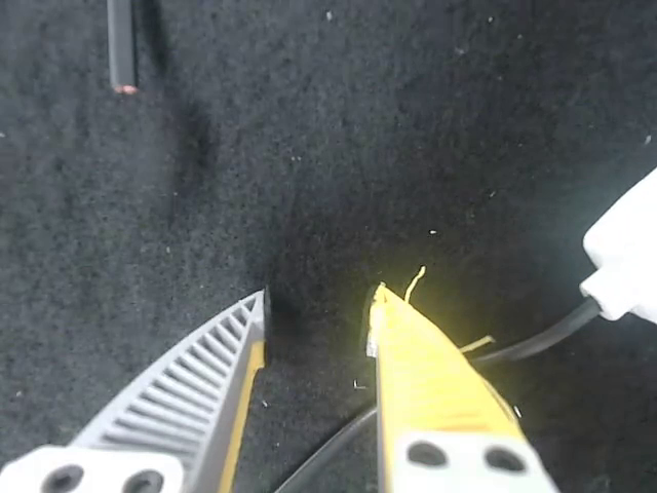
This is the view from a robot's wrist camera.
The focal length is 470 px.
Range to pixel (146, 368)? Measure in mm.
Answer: 125 millimeters
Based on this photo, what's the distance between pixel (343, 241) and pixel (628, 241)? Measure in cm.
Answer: 6.9 centimeters
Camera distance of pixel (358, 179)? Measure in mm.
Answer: 119 millimeters
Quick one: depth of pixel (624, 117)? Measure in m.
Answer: 0.121 meters
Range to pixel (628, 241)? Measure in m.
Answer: 0.114 meters
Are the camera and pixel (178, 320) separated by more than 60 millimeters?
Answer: yes
